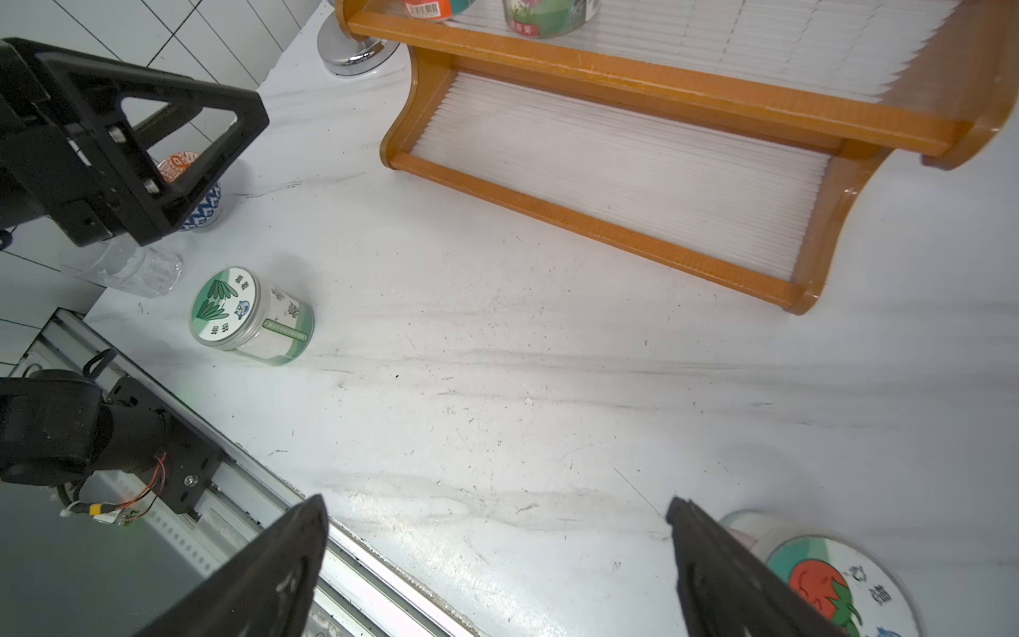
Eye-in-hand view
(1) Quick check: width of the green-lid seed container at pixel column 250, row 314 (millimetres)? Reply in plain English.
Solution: A grasp on the green-lid seed container at pixel column 250, row 314 requires a jaw opening of about 73 mm.
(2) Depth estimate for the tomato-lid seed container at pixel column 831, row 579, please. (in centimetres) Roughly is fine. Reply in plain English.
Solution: The tomato-lid seed container at pixel column 831, row 579 is at a depth of 21 cm.
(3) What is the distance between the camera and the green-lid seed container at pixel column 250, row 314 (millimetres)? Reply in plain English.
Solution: Relative to the camera, the green-lid seed container at pixel column 250, row 314 sits at a depth of 356 mm.
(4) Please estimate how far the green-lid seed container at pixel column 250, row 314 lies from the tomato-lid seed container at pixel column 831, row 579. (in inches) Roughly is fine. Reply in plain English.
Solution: The green-lid seed container at pixel column 250, row 314 and the tomato-lid seed container at pixel column 831, row 579 sit about 19 in from each other.
